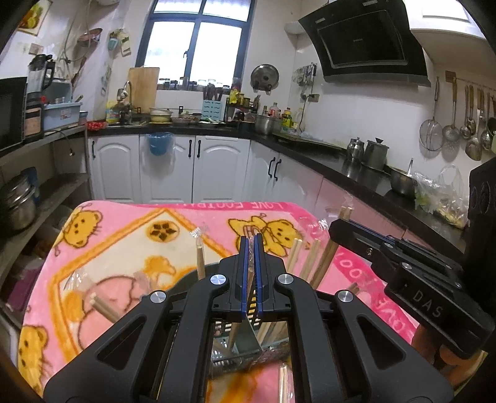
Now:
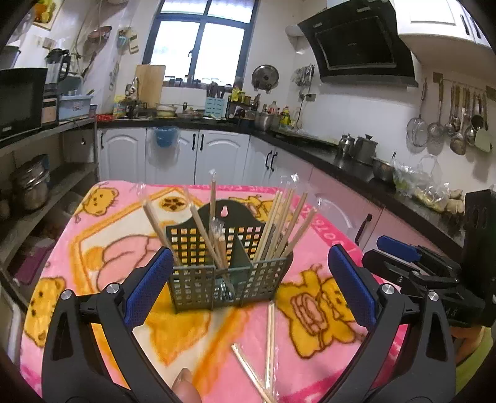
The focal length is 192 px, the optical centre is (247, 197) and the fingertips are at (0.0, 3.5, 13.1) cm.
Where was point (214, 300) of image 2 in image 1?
[214, 371]
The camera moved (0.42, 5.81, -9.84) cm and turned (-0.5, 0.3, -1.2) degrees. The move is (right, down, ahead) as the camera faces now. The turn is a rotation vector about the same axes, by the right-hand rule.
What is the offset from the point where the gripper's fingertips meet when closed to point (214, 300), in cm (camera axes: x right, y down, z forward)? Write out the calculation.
Same point in image 1: (214, 371)
Lens distortion: too large to triangulate
Estimated depth ≈ 26.1 cm
Right of the camera ≈ -5.2 cm
Down from the camera ≈ 15.9 cm
Offset = (right, down, depth) - fingertips = (-5.2, 15.9, 26.1) - (0.0, 3.5, 13.1) = (-5.2, 12.4, 13.0) cm
Between the fingers? no
